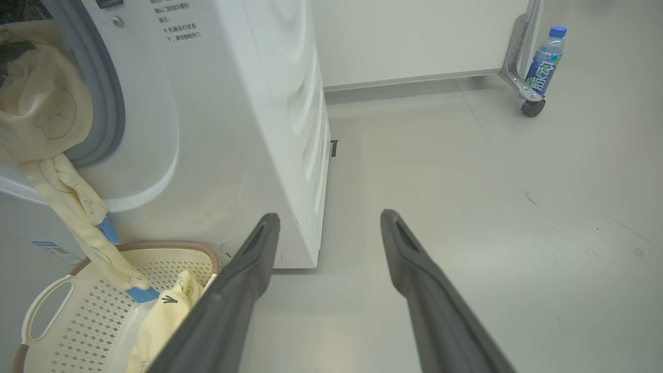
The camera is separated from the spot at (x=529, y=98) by 0.69m.
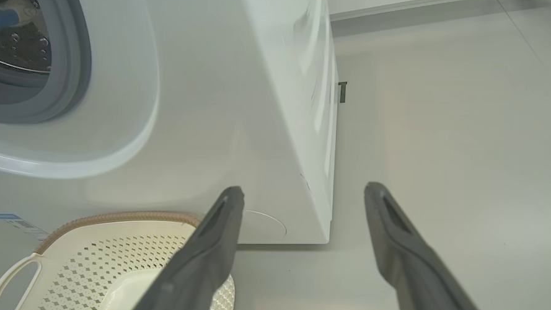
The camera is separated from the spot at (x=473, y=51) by 0.66m.
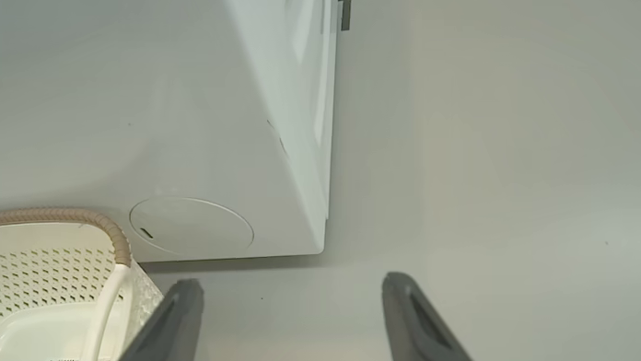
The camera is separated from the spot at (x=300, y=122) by 0.34m.
